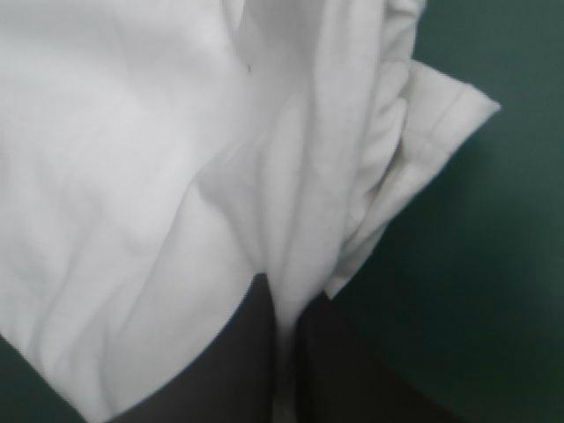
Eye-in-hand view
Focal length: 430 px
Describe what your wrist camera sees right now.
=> A crumpled piece of white fabric fills much of the view, with soft folds running through it. It lies against a plain dark green background. A dark, blurry shape, probably part of the gripper, shows at the bottom with a strip of the fabric running down its middle.
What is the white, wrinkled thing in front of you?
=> It is a piece of cloth, possibly a garment.
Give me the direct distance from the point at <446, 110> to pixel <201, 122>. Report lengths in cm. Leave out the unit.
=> 9.4
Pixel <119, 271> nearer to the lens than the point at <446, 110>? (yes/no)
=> No.
